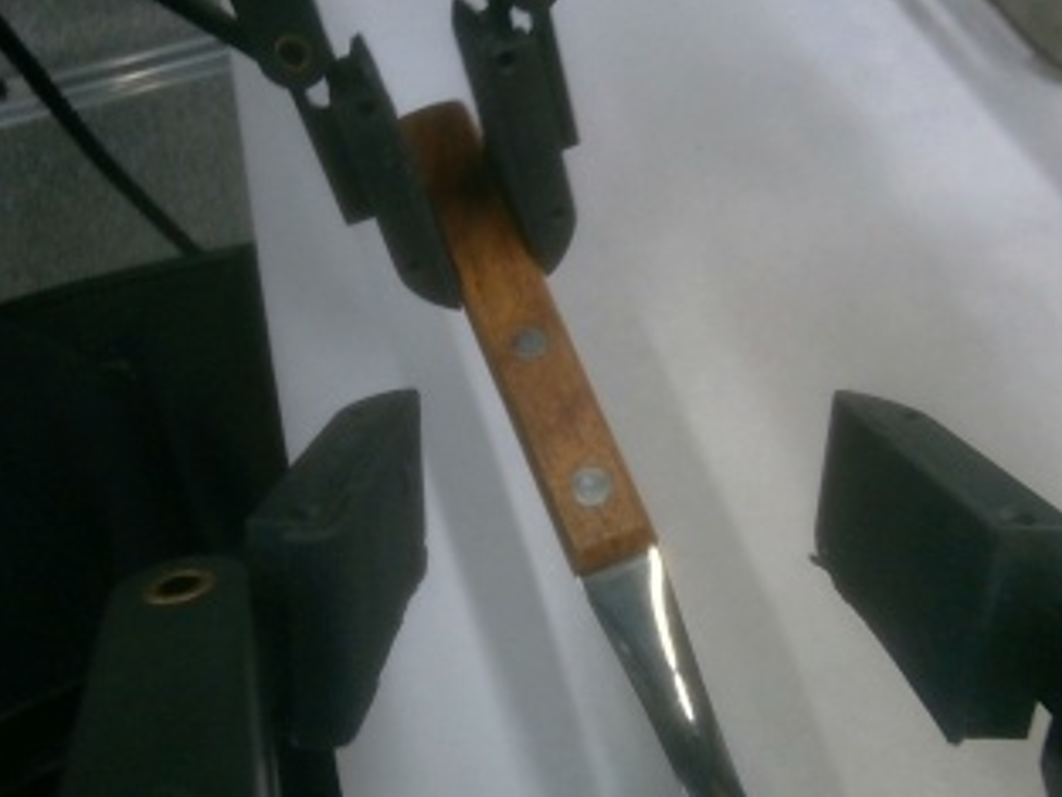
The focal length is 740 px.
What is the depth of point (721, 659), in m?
0.150
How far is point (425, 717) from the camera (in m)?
0.146
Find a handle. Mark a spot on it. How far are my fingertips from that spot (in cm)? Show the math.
Where the fingertips would meet: pixel (613, 433), depth ≈ 11.2 cm
Handle: pixel (575, 456), depth ≈ 11.0 cm
Forward = object depth - fingertip depth = 11.0 - 11.2 = -0.2 cm
Right of the fingertips ≈ -0.6 cm
Down from the fingertips ≈ 0.3 cm
Total distance = √(forward² + right² + down²) = √((-0.2)² + (-0.6)² + 0.3²) = 0.7 cm
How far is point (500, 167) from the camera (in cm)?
12.5
